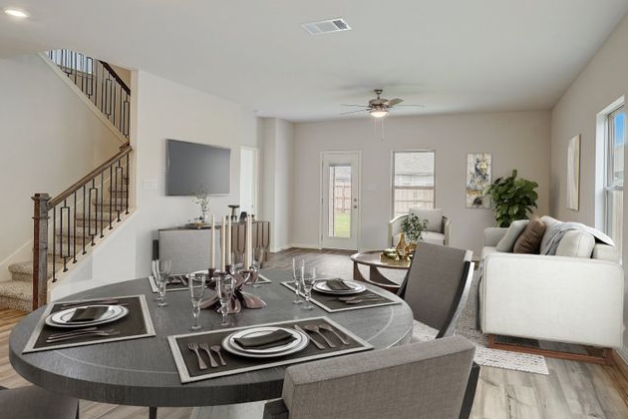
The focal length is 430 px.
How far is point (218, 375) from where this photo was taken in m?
1.08

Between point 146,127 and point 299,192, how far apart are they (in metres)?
4.12

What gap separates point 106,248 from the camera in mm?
4721

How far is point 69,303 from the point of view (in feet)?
5.56

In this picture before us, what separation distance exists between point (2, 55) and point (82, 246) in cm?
218

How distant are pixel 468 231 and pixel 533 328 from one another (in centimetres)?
452

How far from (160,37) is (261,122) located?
14.0ft

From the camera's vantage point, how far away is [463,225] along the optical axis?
7608mm

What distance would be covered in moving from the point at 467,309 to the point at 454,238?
331cm

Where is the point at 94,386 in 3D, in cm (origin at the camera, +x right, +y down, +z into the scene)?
(-51, 41, 106)

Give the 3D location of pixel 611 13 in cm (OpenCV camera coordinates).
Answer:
(224, -147, 307)

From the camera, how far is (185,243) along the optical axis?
274cm

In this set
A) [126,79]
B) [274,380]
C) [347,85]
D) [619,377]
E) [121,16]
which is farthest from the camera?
[126,79]

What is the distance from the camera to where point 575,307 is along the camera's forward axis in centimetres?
309

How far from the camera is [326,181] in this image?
862 cm

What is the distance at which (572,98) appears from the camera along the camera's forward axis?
5179 mm

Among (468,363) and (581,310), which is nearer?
(468,363)

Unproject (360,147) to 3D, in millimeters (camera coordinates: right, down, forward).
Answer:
(908, -1215, 8272)

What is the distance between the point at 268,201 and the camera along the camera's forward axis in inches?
324

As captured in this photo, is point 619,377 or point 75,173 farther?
point 75,173

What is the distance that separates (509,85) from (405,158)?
2864 millimetres

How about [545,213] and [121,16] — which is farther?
[545,213]

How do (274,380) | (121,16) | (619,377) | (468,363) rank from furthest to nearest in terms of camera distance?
(121,16), (619,377), (274,380), (468,363)
